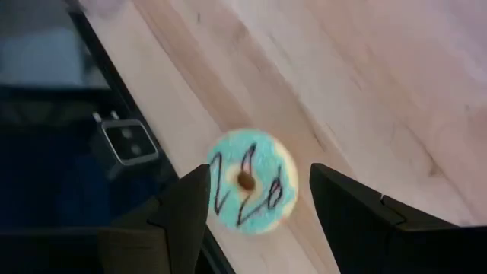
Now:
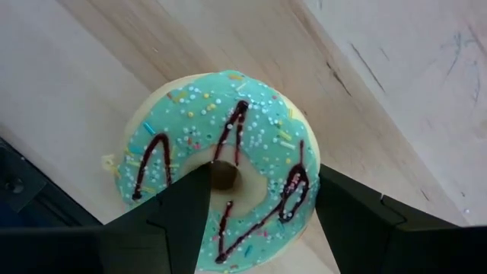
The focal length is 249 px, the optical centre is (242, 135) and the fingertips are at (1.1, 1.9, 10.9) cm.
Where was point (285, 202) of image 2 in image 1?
[270, 197]
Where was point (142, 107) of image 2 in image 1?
[216, 140]
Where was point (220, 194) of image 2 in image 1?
[244, 190]
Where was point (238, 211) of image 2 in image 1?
[250, 200]
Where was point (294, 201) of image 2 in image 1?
[274, 197]
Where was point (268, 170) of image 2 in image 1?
[263, 178]
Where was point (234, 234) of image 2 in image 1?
[247, 211]
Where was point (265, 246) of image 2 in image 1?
[260, 221]
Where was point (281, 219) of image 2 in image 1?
[268, 207]
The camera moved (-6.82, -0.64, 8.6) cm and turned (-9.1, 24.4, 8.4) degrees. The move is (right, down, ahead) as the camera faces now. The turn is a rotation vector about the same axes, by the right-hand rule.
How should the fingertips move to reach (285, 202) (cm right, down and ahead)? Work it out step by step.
Match in image 1: (270, 197)
Lens distortion: small
Corrected for the turn = (270, 197) rotated by (9.1, -24.4, -8.4) degrees = (168, 161)
Shift in x = 168 - 285 = -117 px
Pixels from centre = 168 - 242 = -74 px
Depth = (focal length * move right - pixels from centre * move ahead) / shift = (249 * (-6.82) - (-74) * 8.6) / (-117) = (-1698.18 - (-636.4)) / (-117) = -1061.78 / (-117) = 9.1 cm
Right of the camera = (x - centre x) * depth / focal length = (285 - 242) * 9.1 / 249 = 1.6 cm
Down from the camera = (y - centre y) * depth / focal length = (202 - 135) * 9.1 / 249 = 2.4 cm
From the fingertips = (right, down, depth) - fingertips = (1.6, 2.4, 9.1) - (1.1, 1.9, 10.9) = (0.5, 0.5, -1.8) cm
Would closing now pinch that exact spot? yes
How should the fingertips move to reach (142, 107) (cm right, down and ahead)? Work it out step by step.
Match in image 1: (216, 140)
Lens distortion: small
Corrected for the turn = (216, 140) rotated by (9.1, -24.4, -8.4) degrees = (94, 111)
Shift in x = 94 - 142 = -48 px
Pixels from centre = 94 - 242 = -148 px
Depth = (focal length * move right - pixels from centre * move ahead) / shift = (249 * (-6.82) - (-148) * 8.6) / (-48) = (-1698.18 - (-1272.8)) / (-48) = -425.38 / (-48) = 8.9 cm
Right of the camera = (x - centre x) * depth / focal length = (142 - 242) * 8.9 / 249 = -3.6 cm
Down from the camera = (y - centre y) * depth / focal length = (107 - 135) * 8.9 / 249 = -1.0 cm
From the fingertips = (right, down, depth) - fingertips = (-3.6, -1.0, 8.9) - (1.1, 1.9, 10.9) = (-4.7, -2.9, -2.0) cm
Would closing now pinch that exact spot? no
